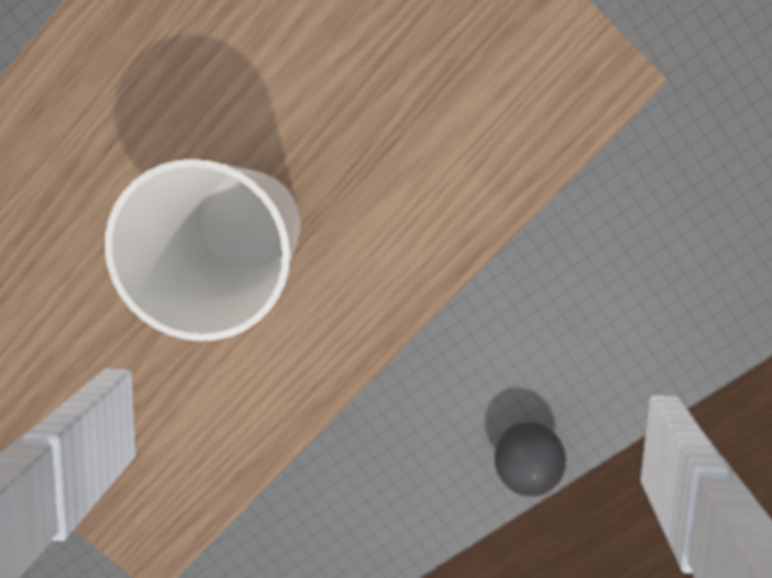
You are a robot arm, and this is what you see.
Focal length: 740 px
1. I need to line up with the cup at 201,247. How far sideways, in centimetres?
13.3 cm left, more or less.
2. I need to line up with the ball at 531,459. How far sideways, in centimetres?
5.5 cm right, more or less.
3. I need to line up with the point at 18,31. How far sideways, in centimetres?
23.4 cm left, more or less.
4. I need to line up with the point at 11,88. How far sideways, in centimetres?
24.1 cm left, more or less.
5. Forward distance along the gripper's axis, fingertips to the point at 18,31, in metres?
0.296 m more.
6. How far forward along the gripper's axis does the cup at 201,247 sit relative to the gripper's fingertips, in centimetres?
Close to 28.0 cm.
